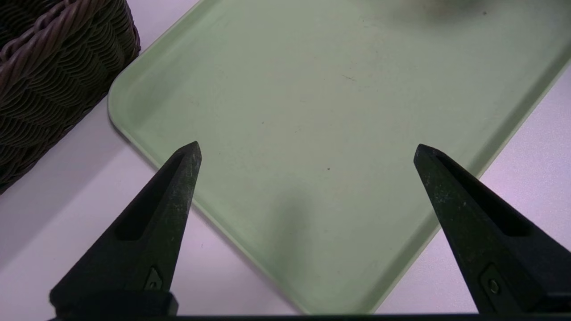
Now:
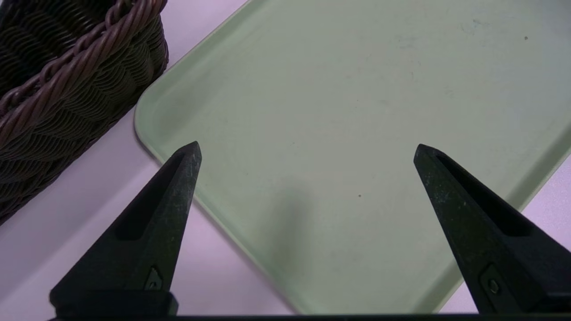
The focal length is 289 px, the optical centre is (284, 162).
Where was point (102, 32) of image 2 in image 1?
[62, 11]
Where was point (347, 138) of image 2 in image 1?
[316, 114]
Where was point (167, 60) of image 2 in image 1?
[138, 47]
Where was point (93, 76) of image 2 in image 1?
[57, 57]
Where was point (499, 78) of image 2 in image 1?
[461, 51]
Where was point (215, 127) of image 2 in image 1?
[188, 109]
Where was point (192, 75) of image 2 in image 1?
[164, 60]
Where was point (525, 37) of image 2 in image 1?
[485, 11]
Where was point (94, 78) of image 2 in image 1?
[58, 59]
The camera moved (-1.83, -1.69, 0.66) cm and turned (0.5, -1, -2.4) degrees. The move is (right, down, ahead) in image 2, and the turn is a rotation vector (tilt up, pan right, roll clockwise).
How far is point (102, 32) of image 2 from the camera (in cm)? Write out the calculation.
Match in image 1: (62, 11)
Lens distortion: small
Without the rotation = (62, 11) rotated by (-0.5, 1, 2.4) degrees = (77, 7)
Disparity in x = 77 - 102 = -25 px
Pixels from centre = 77 - 284 = -207 px
Depth = (focal length * move right - pixels from centre * move ahead) / disparity = (289 * (-1.83) - (-207) * 0.66) / (-25) = (-528.87 - (-136.62)) / (-25) = -392.25 / (-25) = 15.7 cm
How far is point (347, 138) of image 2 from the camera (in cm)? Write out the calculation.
Match in image 1: (316, 114)
Lens distortion: small
Without the rotation = (316, 114) rotated by (-0.5, 1, 2.4) degrees = (323, 118)
Disparity in x = 323 - 347 = -24 px
Pixels from centre = 323 - 284 = 39 px
Depth = (focal length * move right - pixels from centre * move ahead) / disparity = (289 * (-1.83) - 39 * 0.66) / (-24) = (-528.87 - 25.74) / (-24) = -554.61 / (-24) = 23.1 cm
